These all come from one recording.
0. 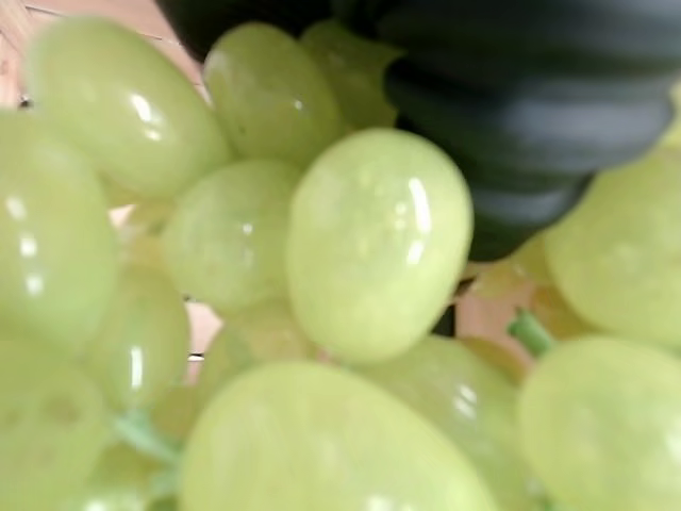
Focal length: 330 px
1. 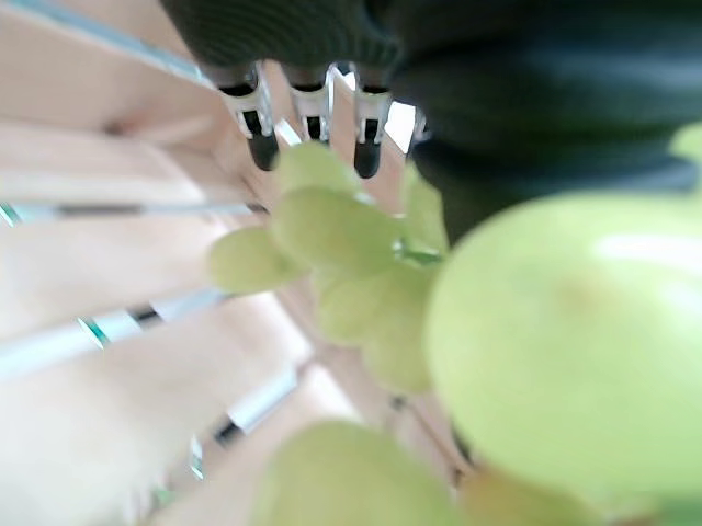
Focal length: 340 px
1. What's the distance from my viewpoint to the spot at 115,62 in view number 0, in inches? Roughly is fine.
3 inches
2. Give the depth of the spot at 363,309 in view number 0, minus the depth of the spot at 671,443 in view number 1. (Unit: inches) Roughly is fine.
1 inch
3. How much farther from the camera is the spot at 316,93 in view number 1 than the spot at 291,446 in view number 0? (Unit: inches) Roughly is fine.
3 inches
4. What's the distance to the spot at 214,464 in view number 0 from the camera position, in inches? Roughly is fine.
3 inches
